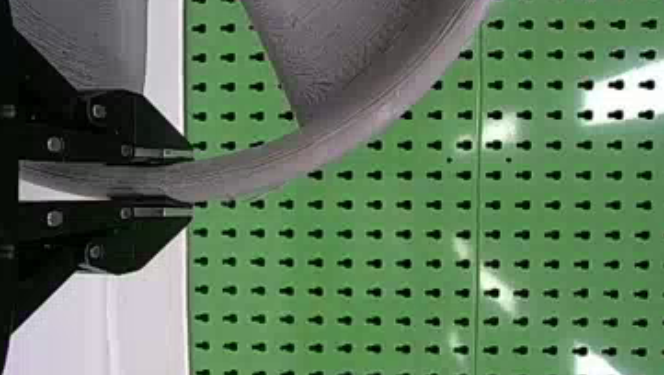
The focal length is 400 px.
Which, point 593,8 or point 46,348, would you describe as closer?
point 593,8

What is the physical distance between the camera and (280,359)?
2.269 feet

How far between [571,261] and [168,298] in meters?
0.684

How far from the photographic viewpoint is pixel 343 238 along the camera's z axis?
0.673m

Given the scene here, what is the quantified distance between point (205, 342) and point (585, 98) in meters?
0.765

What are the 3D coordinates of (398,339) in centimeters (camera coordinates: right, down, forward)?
(11.3, 25.8, 67.3)

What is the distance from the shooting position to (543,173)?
2.093ft

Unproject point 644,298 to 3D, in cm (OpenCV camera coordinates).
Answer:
(52.5, 18.7, 63.6)

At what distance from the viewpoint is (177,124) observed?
684 mm

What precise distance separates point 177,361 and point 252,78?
1.658ft

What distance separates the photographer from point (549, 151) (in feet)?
2.080

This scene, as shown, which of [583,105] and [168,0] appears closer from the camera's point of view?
[583,105]

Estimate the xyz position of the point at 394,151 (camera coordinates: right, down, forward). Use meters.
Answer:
(0.105, -0.060, 0.657)

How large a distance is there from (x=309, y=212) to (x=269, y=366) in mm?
278

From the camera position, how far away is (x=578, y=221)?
637mm

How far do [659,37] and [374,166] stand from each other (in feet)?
1.667

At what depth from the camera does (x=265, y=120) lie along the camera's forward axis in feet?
2.209

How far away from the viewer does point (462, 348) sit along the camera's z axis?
0.666m

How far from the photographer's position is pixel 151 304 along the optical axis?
2.284 ft

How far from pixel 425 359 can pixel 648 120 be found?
1.777 ft
